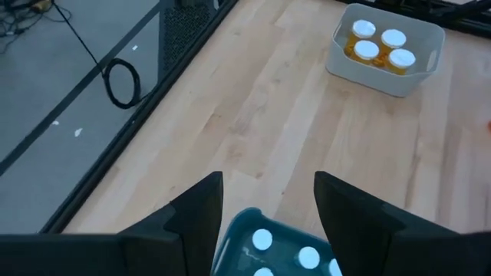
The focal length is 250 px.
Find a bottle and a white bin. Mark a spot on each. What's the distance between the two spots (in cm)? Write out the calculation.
Bottle: pixel (401, 57), depth ≈ 46.5 cm
White bin: pixel (425, 34), depth ≈ 49.6 cm
Offset across the image ≈ 8.8 cm
Depth offset = 49.6 - 46.5 = 3.1 cm
Total distance = √(offset across the image² + depth offset²) = √(8.8² + 3.1²) = 9.3 cm
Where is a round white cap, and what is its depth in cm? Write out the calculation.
Location: (261, 237)
Edge pixels: (252, 239), (271, 239)
Size in the image = 271 - 252 = 19 px
True size ≈ 2.5 cm
Depth = focal length · true size / size in the image = 250 · 2.5 / 19 = 32.9 cm
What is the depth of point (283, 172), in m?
0.435
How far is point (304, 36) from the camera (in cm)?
59.1
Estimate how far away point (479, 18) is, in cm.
58.2
